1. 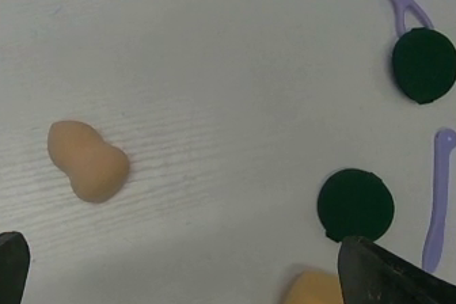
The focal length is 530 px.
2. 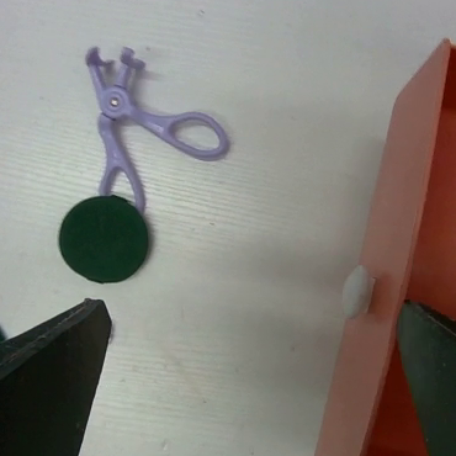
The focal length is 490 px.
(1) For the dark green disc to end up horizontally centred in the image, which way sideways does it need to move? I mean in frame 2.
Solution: right
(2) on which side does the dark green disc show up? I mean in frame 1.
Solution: right
